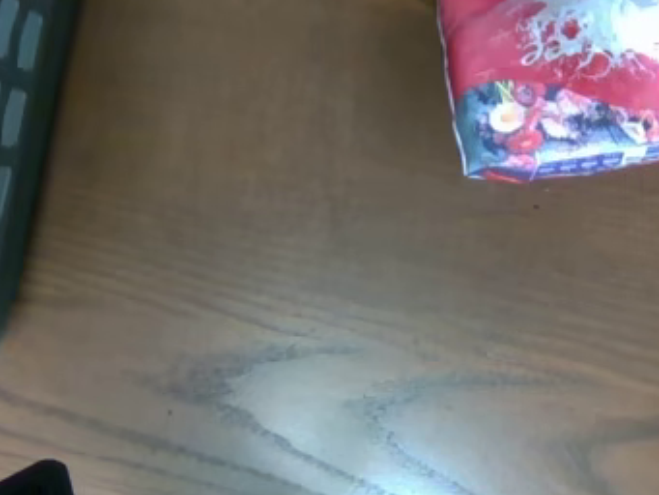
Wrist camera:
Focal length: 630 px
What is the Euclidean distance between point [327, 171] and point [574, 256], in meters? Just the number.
0.138
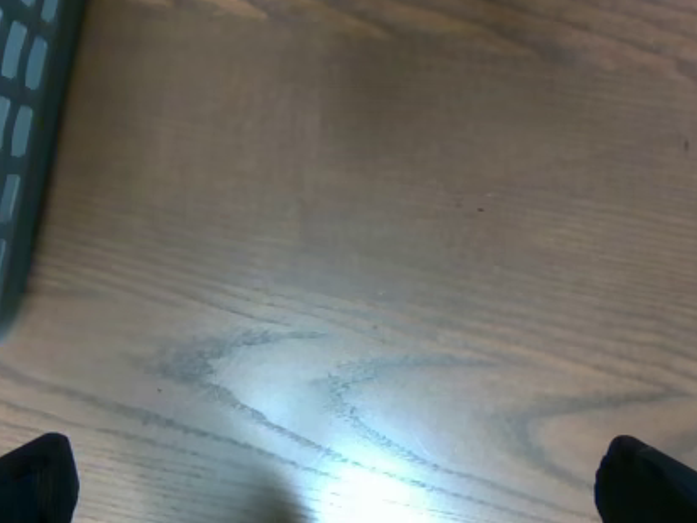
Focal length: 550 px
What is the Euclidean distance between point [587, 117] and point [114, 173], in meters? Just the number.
0.288
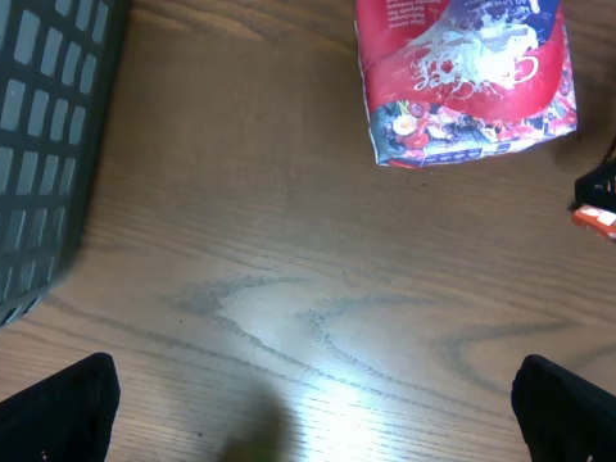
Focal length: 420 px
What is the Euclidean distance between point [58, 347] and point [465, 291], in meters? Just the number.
0.346
